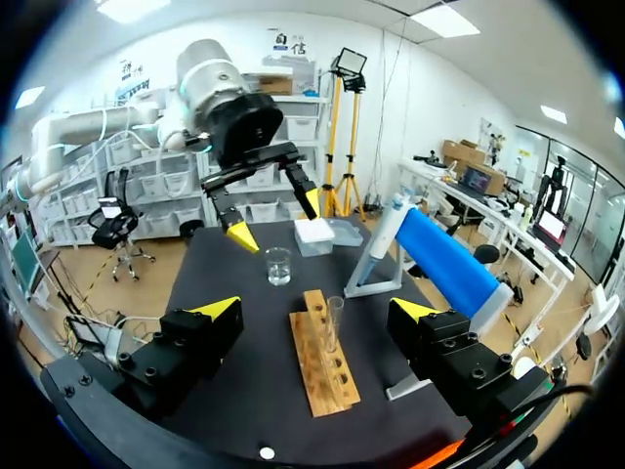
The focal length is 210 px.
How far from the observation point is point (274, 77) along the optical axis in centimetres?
159.6

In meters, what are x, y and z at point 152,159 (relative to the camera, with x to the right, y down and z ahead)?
(-1.555, -0.647, 1.418)

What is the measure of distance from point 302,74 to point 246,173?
7.479 ft

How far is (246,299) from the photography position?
0.474m

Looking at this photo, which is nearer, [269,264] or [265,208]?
[269,264]

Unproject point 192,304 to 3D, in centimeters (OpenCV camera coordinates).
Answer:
(-31.4, 19.4, 42.9)

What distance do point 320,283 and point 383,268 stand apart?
0.677ft

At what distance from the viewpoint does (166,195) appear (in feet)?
5.316

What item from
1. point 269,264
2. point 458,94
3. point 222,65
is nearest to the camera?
point 222,65

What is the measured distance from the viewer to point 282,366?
0.329 metres

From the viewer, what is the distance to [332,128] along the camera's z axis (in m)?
1.654

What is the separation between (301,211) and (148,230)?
5.657 feet

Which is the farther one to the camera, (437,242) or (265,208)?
(265,208)

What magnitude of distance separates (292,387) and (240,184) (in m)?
1.841

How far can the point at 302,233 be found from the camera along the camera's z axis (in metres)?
0.644

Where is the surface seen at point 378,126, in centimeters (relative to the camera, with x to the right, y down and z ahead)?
(78.9, -129.5, 232.8)

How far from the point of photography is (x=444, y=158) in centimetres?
269.7

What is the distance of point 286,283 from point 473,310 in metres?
0.445

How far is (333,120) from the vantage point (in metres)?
1.617

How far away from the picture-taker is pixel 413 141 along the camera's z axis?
255.4cm

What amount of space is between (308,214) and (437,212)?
115.76 inches

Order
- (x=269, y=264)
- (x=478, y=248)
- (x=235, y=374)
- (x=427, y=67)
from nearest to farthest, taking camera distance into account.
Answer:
(x=235, y=374) < (x=269, y=264) < (x=478, y=248) < (x=427, y=67)

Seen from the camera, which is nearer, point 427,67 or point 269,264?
point 269,264
